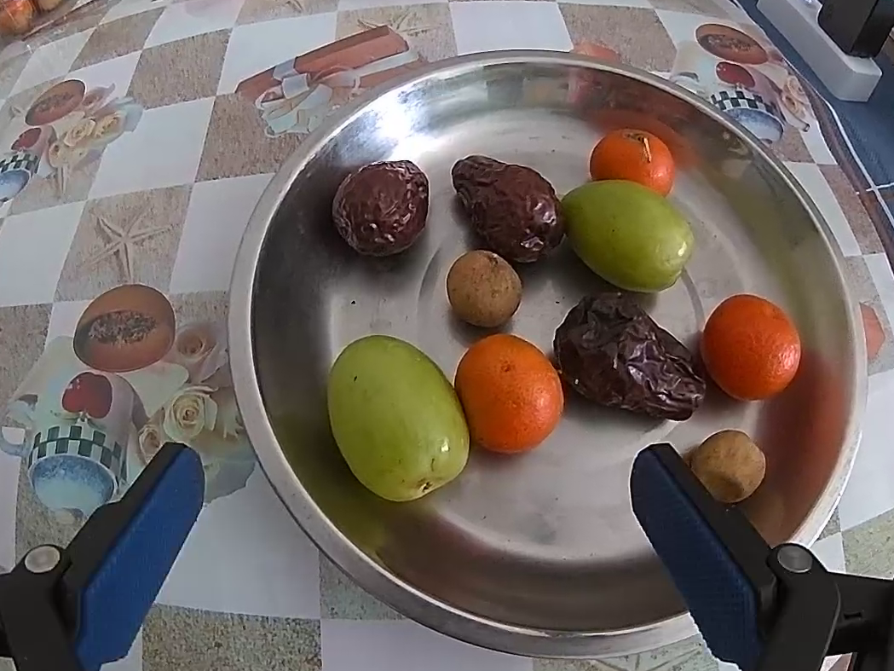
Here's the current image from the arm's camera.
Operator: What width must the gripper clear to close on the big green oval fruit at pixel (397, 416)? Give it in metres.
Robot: 0.039 metres
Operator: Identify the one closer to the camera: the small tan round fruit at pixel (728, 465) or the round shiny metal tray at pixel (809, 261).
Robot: the small tan round fruit
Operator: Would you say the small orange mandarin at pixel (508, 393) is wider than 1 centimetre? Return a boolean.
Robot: true
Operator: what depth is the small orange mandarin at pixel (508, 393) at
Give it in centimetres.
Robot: 14.6 centimetres
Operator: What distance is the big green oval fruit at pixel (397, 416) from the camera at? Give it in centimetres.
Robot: 14.3 centimetres
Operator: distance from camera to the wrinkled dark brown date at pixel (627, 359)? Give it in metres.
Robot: 0.150 metres
